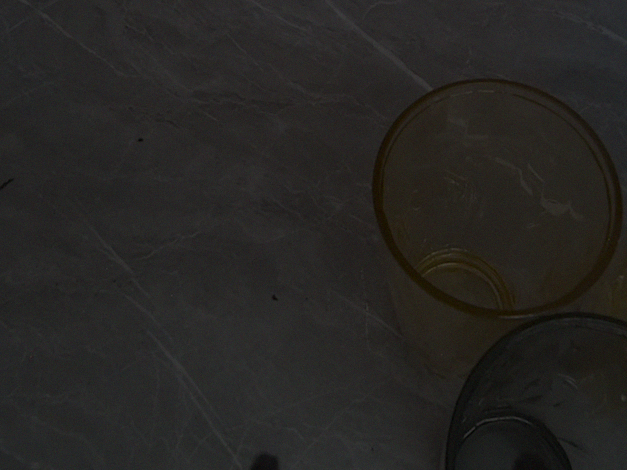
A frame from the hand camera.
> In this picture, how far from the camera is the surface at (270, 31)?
Around 0.399 m.
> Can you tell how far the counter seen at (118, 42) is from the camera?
0.408 m or so.
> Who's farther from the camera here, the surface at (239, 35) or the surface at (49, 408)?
I'd go with the surface at (239, 35).
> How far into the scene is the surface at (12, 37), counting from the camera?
0.416 m, roughly.
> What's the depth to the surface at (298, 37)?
Estimated at 0.396 m.
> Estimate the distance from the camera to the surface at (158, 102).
0.388 m or so.
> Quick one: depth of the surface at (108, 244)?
0.358 m from the camera.
